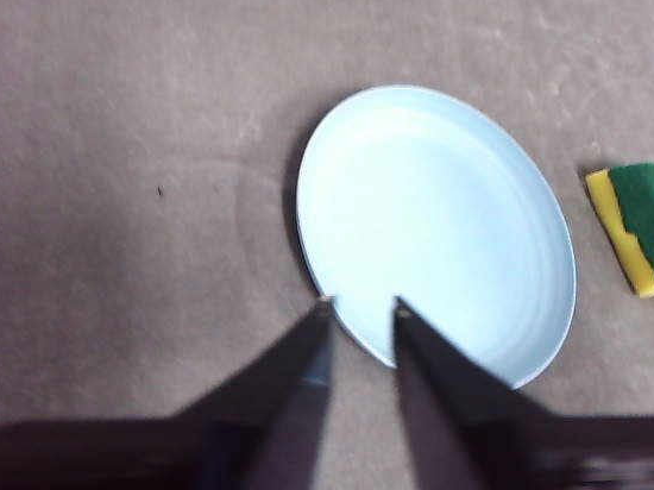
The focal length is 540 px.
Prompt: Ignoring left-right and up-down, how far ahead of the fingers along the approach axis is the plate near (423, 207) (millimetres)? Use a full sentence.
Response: Measured along the approach axis, the fingertips are short of the plate near (423, 207) by 216 millimeters.

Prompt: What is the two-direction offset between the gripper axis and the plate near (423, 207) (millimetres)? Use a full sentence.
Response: To center the plate near (423, 207) on the tool axis, the gripper moves 40 millimeters right and 53 millimeters down.

